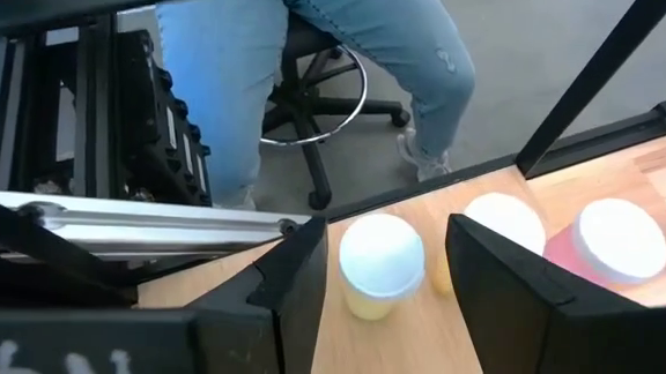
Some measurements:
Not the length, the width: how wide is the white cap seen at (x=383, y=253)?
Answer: 25 millimeters.
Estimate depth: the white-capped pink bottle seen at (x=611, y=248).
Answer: 115 millimeters.
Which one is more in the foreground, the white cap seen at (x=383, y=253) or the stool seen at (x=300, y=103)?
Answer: The white cap.
